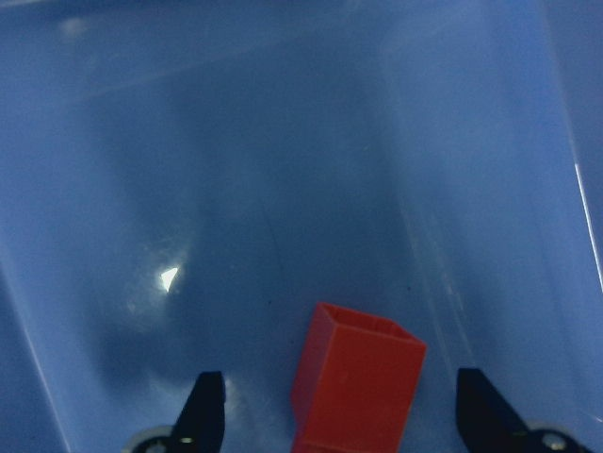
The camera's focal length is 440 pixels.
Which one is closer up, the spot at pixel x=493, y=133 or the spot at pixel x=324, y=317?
The spot at pixel x=324, y=317
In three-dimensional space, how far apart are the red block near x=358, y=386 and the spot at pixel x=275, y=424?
0.045 m
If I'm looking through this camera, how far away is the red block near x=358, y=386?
0.133 m
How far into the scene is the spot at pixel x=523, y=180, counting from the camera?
0.174 m
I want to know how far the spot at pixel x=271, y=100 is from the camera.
0.155 m
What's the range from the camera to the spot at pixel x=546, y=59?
0.172 m
